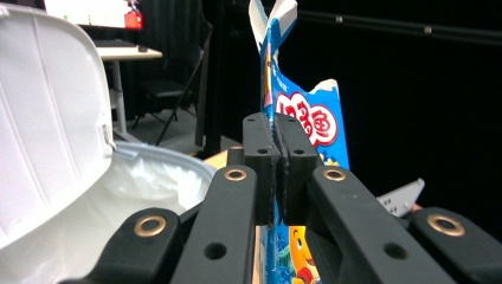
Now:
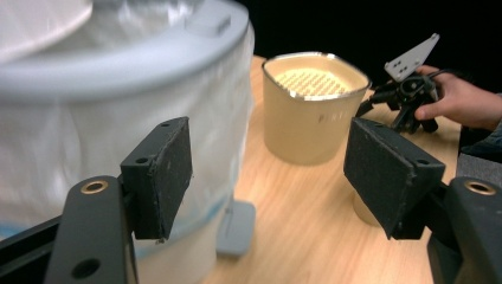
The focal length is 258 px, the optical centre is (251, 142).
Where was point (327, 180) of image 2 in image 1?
out of view
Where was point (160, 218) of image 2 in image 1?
on the gripper
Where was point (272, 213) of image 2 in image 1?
out of view
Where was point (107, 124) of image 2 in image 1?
out of view
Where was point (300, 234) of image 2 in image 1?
out of view
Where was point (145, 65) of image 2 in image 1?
out of view
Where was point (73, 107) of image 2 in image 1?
out of view
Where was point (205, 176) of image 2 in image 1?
out of view
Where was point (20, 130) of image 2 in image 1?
out of view
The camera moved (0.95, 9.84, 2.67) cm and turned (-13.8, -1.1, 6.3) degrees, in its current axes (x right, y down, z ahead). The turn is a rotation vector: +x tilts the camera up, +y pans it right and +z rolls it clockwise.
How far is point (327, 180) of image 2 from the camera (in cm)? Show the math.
Same point in image 1: out of view, so can't triangulate
Depth by eye ~ 39.2 cm
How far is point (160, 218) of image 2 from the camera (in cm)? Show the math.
Same point in image 1: it moves with the camera, so can't triangulate
Depth by eye ~ 7.7 cm
